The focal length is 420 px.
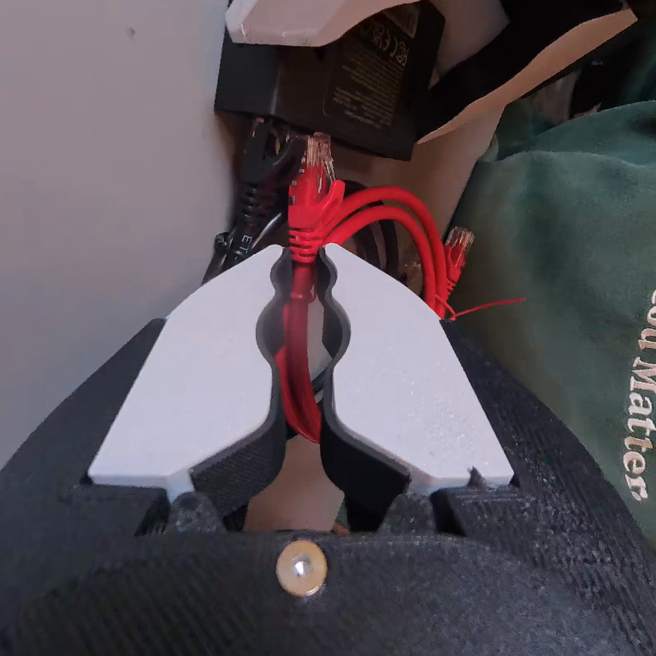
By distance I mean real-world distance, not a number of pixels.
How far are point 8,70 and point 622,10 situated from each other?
0.165 meters

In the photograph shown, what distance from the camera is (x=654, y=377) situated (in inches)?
10.30

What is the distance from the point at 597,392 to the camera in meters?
0.272

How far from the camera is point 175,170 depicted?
0.111 m

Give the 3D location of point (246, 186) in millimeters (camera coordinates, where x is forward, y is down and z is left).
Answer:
(122, -44, 25)

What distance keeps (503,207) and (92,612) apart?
301mm

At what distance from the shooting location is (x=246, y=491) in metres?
0.077

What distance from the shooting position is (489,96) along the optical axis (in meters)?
0.149

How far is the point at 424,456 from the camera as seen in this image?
0.232ft

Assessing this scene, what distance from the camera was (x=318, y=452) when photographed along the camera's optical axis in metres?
0.257

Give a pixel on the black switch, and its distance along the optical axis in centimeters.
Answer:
[362, 92], 12.6 centimeters

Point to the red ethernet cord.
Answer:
(299,326)

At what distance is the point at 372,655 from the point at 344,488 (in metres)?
0.032

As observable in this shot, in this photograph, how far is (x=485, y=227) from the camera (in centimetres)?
28.8

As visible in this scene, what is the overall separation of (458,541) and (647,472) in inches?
10.61

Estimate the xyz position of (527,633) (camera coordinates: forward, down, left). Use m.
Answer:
(0.051, 0.032, -0.021)

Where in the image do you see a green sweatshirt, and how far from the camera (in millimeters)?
(645, 211), 266 millimeters
